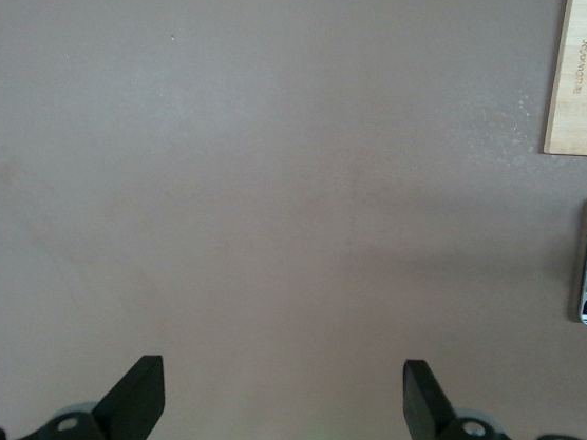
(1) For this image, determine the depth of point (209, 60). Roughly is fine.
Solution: Roughly 59 centimeters
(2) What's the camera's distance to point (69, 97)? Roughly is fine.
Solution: Roughly 61 centimeters
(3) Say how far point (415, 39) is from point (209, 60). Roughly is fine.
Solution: Roughly 29 centimeters
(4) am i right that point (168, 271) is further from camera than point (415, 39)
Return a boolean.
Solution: True
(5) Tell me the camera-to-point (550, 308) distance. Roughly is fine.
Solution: Roughly 63 centimeters
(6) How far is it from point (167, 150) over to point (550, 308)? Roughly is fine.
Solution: Roughly 65 centimeters
